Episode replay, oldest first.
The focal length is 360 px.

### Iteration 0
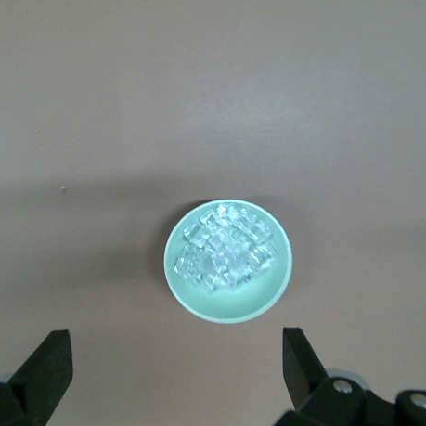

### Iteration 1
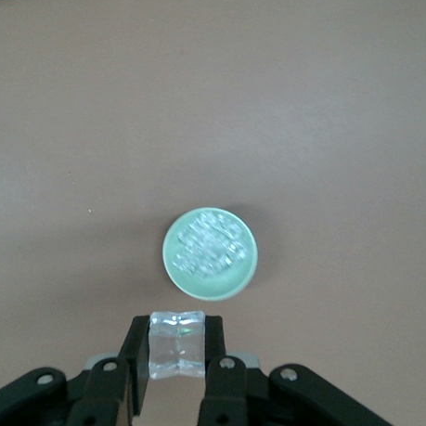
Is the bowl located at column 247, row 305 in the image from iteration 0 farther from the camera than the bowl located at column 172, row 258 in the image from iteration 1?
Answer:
no
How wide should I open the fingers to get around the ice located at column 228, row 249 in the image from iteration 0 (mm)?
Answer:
~104mm
